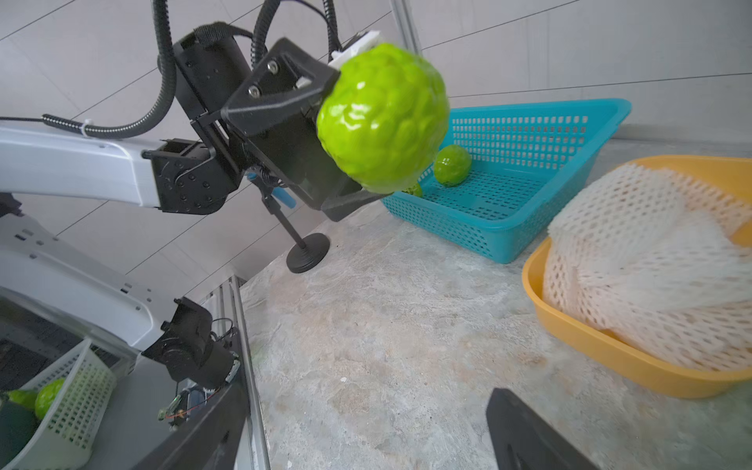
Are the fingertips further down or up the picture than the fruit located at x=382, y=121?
Down
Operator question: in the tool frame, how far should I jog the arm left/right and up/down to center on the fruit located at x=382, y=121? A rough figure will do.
1 centimeter right, then 8 centimeters up
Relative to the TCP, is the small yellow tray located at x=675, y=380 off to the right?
Yes
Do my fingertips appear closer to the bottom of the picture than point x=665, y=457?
No
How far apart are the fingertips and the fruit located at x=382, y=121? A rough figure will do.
12 centimeters
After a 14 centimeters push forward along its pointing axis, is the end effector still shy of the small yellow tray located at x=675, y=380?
No
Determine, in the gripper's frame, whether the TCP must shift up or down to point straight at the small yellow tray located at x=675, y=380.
Down
